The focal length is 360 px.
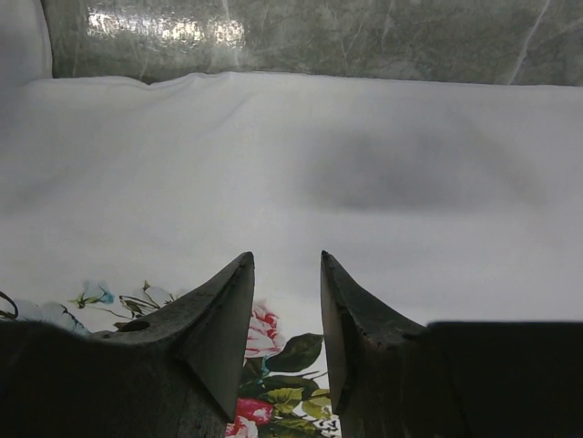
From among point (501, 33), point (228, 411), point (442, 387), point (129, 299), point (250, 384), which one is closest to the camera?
point (442, 387)

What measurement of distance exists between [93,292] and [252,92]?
0.154 metres

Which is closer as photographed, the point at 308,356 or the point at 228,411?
the point at 228,411

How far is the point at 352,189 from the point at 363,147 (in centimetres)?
2.3

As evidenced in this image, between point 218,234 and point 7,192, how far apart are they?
0.370 feet

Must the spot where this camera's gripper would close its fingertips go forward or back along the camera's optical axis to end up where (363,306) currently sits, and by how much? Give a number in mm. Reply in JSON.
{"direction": "back", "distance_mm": 59}

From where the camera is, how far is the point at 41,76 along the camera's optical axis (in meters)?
0.164

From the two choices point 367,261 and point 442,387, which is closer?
point 442,387

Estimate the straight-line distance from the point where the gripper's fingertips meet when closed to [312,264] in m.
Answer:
0.060

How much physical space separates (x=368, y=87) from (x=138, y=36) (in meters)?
0.106

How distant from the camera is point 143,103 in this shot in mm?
169

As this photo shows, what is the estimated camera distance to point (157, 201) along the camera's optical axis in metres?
0.190

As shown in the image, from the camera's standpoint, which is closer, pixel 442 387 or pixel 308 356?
pixel 442 387

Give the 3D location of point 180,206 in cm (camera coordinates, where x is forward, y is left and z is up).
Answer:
(19.2, 6.3, 0.6)

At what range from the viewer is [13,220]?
19.5cm

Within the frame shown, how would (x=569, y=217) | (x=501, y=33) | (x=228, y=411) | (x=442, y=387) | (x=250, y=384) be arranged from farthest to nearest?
(x=250, y=384) → (x=569, y=217) → (x=501, y=33) → (x=228, y=411) → (x=442, y=387)

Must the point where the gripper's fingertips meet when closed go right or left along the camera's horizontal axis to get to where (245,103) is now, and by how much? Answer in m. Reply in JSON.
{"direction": "left", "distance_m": 0.020}

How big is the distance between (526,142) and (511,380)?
183mm

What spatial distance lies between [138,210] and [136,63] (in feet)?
0.243

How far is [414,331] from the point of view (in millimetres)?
70

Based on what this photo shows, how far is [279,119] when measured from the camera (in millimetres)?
173

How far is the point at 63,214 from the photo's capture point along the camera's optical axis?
0.193 metres

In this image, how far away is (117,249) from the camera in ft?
0.666

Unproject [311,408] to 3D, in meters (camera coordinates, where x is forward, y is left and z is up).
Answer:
(0.258, -0.009, -0.138)

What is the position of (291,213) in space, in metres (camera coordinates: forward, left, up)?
(0.194, 0.004, 0.002)

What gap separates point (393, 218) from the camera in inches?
7.70

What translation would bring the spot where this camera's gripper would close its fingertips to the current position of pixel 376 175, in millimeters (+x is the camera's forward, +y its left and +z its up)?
(36, -45, 40)
